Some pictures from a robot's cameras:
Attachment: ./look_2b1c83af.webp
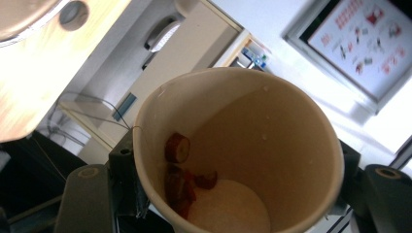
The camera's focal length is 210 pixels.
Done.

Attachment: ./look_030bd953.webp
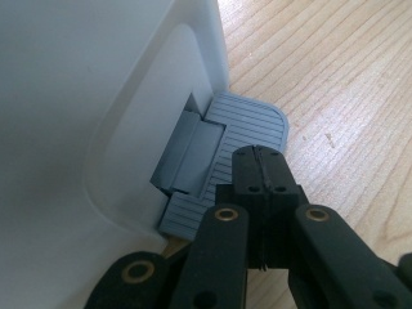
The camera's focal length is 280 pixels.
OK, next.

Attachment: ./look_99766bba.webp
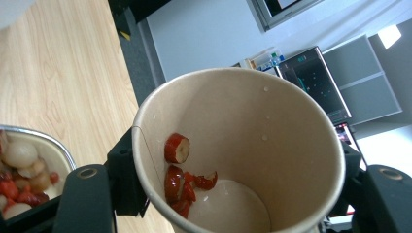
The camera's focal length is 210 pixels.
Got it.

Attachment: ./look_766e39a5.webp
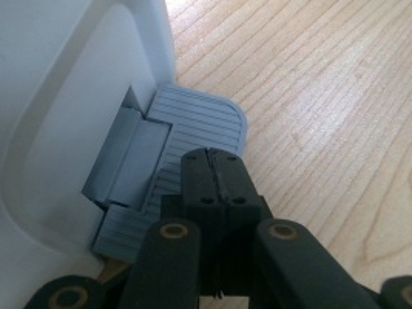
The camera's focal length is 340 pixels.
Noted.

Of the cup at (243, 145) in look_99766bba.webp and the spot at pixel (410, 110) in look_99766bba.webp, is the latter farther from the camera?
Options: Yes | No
Yes
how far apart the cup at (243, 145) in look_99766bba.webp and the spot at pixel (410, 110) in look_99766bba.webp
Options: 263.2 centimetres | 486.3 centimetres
263.2 centimetres
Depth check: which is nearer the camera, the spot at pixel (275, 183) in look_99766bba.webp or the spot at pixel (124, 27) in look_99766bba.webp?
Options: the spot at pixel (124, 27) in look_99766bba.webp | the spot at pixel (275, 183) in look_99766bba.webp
the spot at pixel (275, 183) in look_99766bba.webp
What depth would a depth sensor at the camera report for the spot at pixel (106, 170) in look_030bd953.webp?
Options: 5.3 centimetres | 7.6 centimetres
7.6 centimetres
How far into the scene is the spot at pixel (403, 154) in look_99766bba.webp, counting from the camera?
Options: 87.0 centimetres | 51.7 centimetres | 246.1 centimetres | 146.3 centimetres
246.1 centimetres
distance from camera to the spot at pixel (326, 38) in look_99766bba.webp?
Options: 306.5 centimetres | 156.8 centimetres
156.8 centimetres
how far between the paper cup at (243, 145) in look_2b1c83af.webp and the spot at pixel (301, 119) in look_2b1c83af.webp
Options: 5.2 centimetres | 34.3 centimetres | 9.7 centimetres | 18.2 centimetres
5.2 centimetres
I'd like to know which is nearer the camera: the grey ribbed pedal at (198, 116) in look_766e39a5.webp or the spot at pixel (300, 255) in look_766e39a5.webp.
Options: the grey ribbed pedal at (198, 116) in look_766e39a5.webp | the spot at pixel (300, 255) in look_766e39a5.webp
the spot at pixel (300, 255) in look_766e39a5.webp
